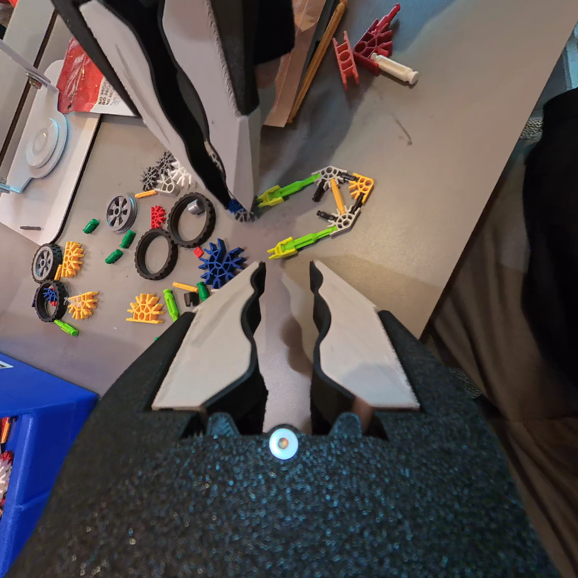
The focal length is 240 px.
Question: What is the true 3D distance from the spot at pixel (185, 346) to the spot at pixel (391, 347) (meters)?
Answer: Somewhere around 0.067 m.

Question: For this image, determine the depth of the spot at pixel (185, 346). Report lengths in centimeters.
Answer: About 7.9 cm.

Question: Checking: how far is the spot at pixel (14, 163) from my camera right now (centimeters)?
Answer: It's roughly 32.7 cm from the lens.

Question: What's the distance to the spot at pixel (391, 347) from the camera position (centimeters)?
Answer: Approximately 7.9 cm.

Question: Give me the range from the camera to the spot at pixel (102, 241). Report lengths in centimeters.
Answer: Roughly 24.1 cm.

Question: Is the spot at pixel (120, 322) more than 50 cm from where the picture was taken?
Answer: Nope.

